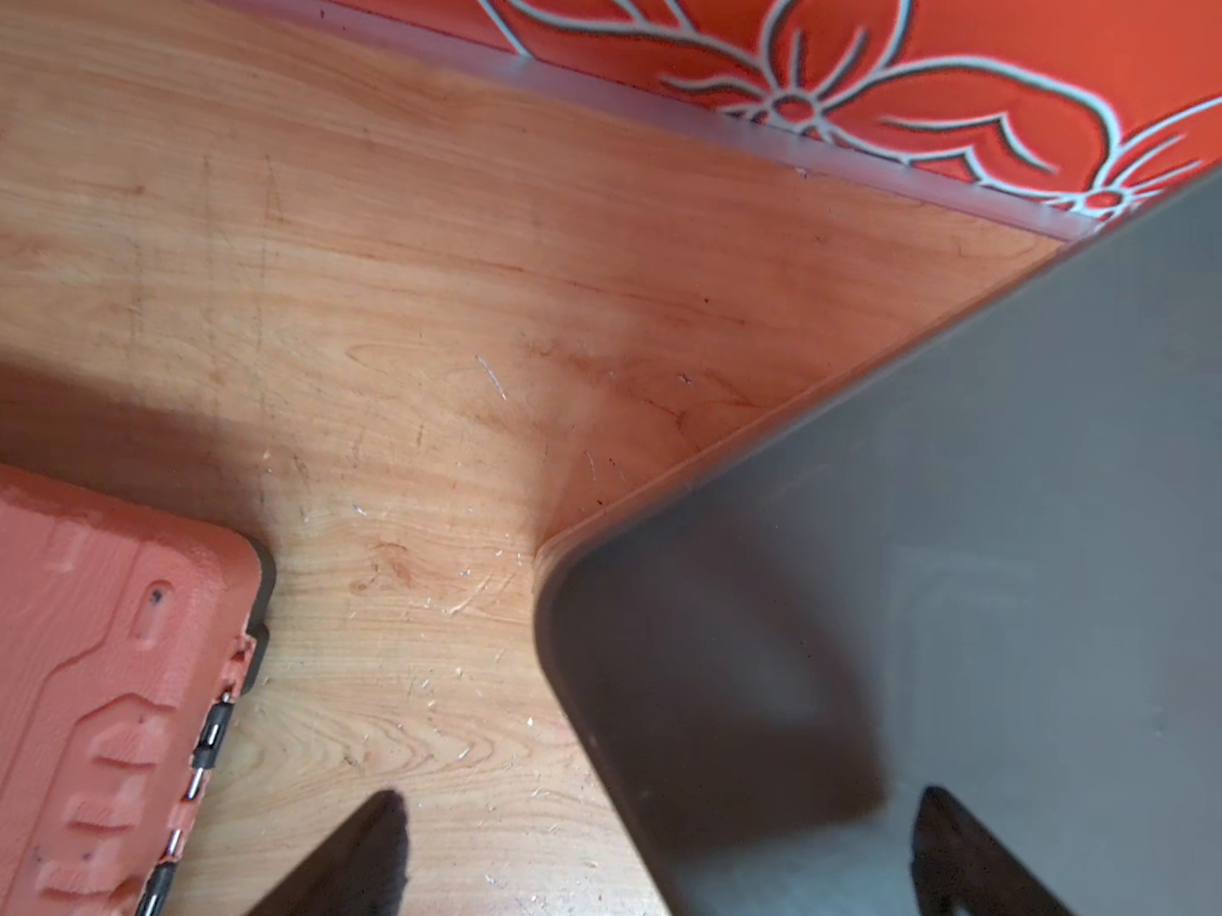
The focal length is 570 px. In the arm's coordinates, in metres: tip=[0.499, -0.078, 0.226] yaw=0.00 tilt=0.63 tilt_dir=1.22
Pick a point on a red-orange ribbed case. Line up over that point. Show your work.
Red-orange ribbed case: at (8, 710)
Spot straight below the gripper: (659, 819)
Error right in the picture ≈ -0.191 m
Error up in the picture ≈ -0.004 m
Picture right, in the arm's axes = (cos(yaw), sin(yaw)) = (cos(0.00), sin(0.00)) = (1.000, 0.000)
Picture up, in the arm's axes = (-sin(yaw), cos(yaw)) = (0.000, 1.000)
Move = error right × picture right + error up × picture up = -0.191 × (1.000, 0.000) + (-0.004) × (0.000, 1.000) = (-0.191, -0.004) m
New position = tip + move = (0.499, -0.078) + (-0.191, -0.004) = (0.308, -0.082) m
Length of the move = √((-0.191)² + (-0.004)²) = 0.191 m
Lined up before moving (within 0.02 m)? 0.191 ≥ 0.02, so no
